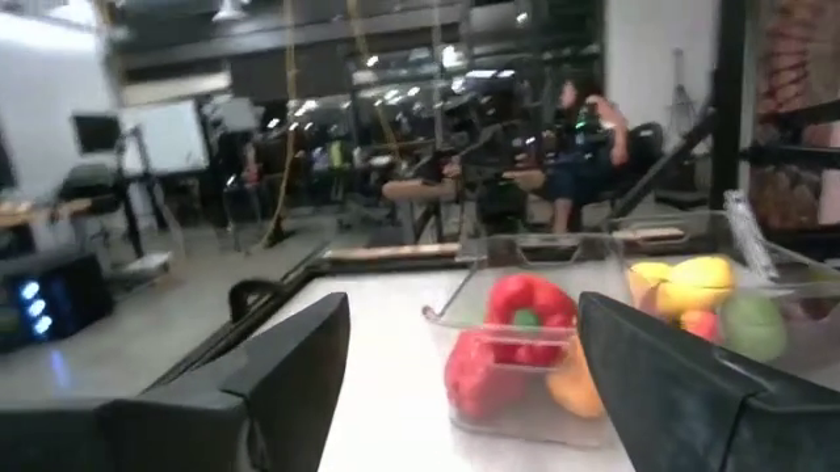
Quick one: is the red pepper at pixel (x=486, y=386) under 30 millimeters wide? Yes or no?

no

